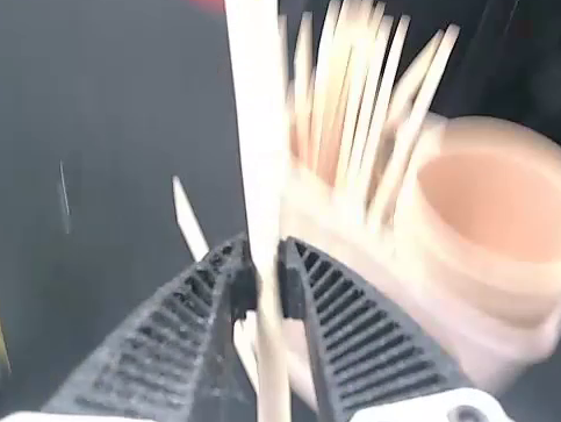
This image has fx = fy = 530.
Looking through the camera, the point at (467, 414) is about 7.9 cm away.
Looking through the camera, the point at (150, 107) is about 47.0 cm away.
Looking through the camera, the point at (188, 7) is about 57.7 cm away.
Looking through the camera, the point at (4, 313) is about 33.8 cm away.
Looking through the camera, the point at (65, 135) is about 43.8 cm away.
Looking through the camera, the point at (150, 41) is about 53.0 cm away.
